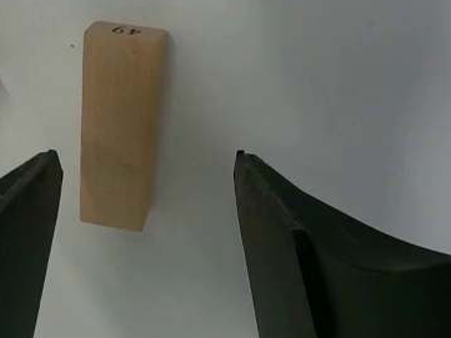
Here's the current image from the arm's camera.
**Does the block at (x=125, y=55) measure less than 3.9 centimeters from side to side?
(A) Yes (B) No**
(A)

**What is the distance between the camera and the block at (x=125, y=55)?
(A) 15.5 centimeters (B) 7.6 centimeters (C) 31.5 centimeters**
(A)

